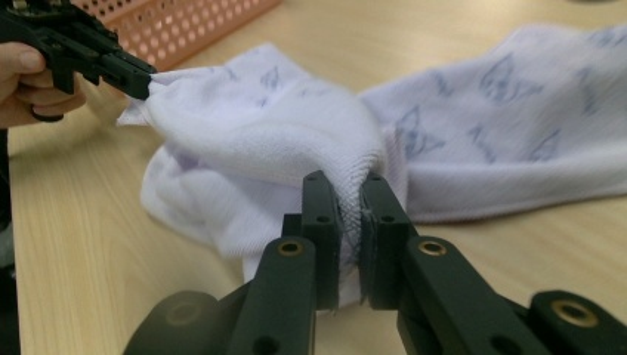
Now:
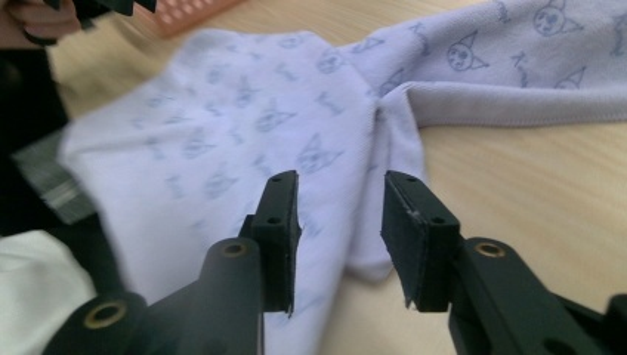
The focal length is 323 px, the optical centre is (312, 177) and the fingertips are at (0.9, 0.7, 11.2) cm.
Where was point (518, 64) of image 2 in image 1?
[477, 139]
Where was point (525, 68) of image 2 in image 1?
[487, 143]
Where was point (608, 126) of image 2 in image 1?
[595, 206]
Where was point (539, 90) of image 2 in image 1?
[506, 166]
